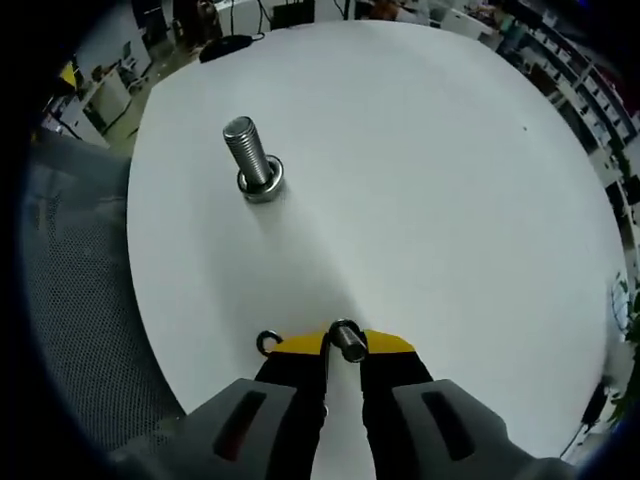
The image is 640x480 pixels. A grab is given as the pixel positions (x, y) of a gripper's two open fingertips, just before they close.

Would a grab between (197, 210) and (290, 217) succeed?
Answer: No

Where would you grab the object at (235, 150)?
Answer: [[211, 164], [297, 159]]

